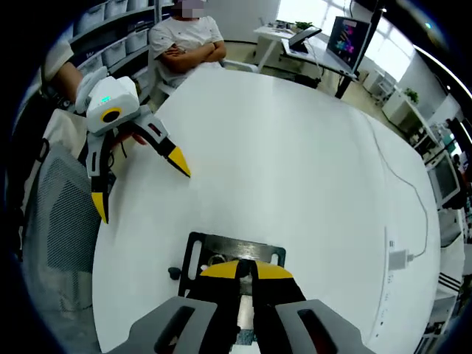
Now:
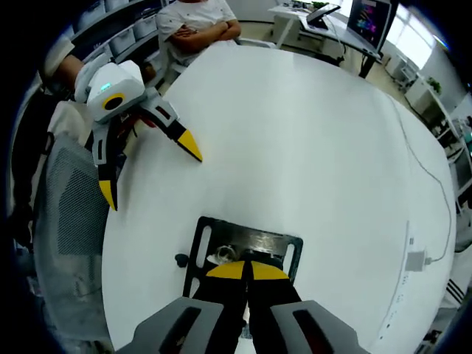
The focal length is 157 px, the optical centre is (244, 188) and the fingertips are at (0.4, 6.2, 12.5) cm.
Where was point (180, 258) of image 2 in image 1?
[172, 270]
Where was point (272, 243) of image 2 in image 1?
[258, 252]
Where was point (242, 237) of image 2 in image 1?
[231, 247]
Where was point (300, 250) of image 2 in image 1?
[283, 259]
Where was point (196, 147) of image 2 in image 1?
[185, 163]
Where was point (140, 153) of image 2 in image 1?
[130, 170]
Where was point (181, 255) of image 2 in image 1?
[173, 268]
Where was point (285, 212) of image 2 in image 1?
[268, 225]
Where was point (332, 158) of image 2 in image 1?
[310, 174]
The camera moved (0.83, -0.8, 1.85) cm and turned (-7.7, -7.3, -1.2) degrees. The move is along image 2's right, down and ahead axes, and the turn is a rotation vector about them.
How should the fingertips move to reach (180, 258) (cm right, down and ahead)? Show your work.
In image 1: (172, 270)
Lens distortion: too large to triangulate
Depth by eye ≈ 17.4 cm
Right of the camera ≈ -8.2 cm
Down from the camera ≈ 9.0 cm
Offset = (right, down, depth) − fingertips = (-8.2, 9.0, 17.4) − (0.4, 6.2, 12.5) = (-8.6, 2.8, 4.9) cm
Between the fingers? no
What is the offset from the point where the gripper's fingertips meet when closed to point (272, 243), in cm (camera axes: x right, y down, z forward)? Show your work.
In image 1: (258, 252)
Lens distortion: small
Without the rotation = (258, 252) rotated by (7.7, 7.3, 1.2) degrees = (276, 230)
Disparity in y = 230 − 243 = -13 px
Pixels from centre = 230 − 188 = 42 px
Depth = (focal length × move down − pixels from centre × move ahead) ÷ disparity = (157 × (-0.8) − 42 × 1.85) ÷ (-13) = (-125.6 − 77.7) ÷ (-13) = -203.3 ÷ (-13) = 15.6 cm
Right of the camera ≈ 3.0 cm
Down from the camera ≈ 5.9 cm
Offset = (right, down, depth) − fingertips = (3.0, 5.9, 15.6) − (0.4, 6.2, 12.5) = (2.6, -0.3, 3.1) cm
Between the fingers? no
